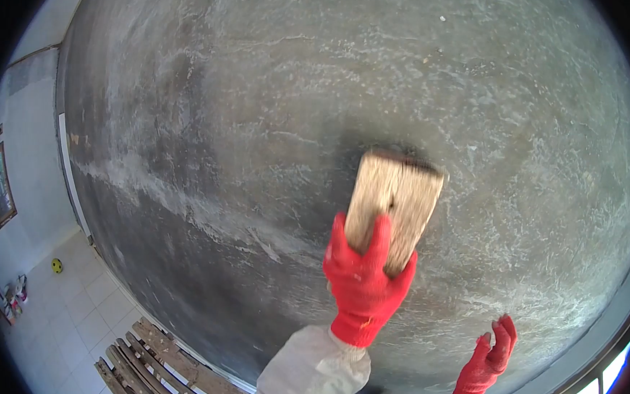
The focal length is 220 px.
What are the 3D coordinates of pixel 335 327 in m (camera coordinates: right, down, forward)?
(0.029, 0.179, 0.267)

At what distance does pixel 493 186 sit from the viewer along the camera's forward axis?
21.7cm

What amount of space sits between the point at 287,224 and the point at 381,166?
0.190m

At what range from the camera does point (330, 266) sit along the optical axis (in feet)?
0.895

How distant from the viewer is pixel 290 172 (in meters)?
0.313

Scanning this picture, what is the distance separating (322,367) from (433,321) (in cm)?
24.6

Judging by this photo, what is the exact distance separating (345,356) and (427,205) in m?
0.217

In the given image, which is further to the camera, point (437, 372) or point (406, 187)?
point (437, 372)

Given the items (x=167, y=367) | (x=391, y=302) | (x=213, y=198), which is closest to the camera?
(x=391, y=302)

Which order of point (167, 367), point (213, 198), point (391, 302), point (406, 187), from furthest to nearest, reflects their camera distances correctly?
point (167, 367) → point (213, 198) → point (391, 302) → point (406, 187)

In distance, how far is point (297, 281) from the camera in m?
0.400

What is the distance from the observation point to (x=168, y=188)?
43.9 cm

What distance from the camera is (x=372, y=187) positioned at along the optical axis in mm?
233

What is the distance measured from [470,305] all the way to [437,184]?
271mm

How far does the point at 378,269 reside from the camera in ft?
0.805

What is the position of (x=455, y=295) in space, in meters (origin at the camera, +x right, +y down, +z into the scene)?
(0.239, 0.164, 0.294)

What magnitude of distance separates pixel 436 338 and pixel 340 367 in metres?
0.273

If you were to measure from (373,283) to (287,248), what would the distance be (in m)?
0.175

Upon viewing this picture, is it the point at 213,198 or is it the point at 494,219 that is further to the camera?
the point at 213,198

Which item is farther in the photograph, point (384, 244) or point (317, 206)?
point (317, 206)

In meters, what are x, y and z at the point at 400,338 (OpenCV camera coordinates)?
(0.183, 0.299, 0.377)

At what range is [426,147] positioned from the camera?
0.235m

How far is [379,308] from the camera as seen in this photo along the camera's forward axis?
242 millimetres
